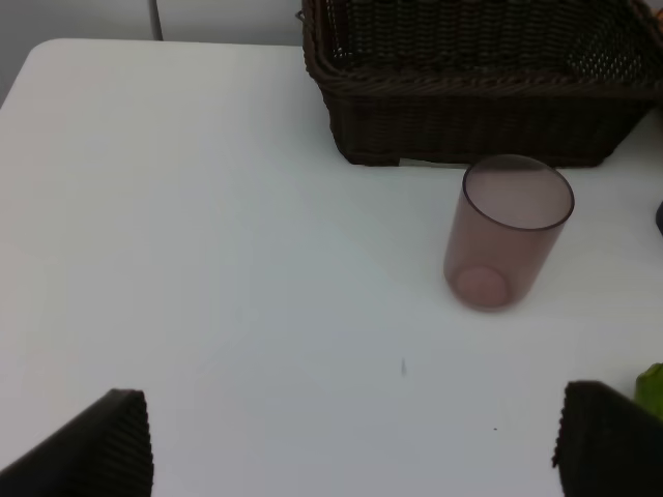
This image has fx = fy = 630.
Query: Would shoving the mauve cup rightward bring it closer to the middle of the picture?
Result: no
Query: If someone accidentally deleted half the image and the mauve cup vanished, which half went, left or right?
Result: right
